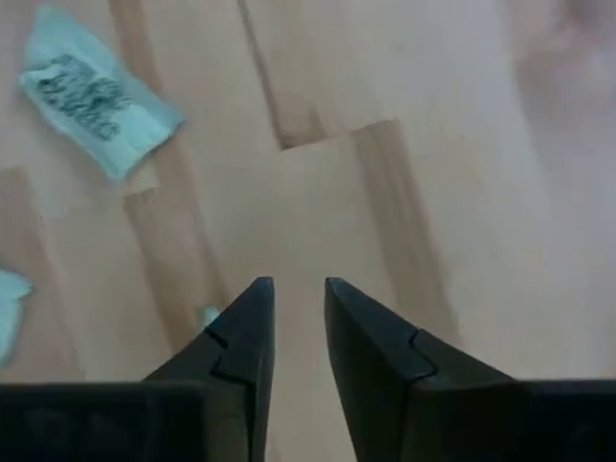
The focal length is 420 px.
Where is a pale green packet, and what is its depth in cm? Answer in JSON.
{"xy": [98, 104], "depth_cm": 14.1}
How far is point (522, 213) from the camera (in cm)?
14.7
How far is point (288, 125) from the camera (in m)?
0.146
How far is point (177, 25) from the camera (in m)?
0.146
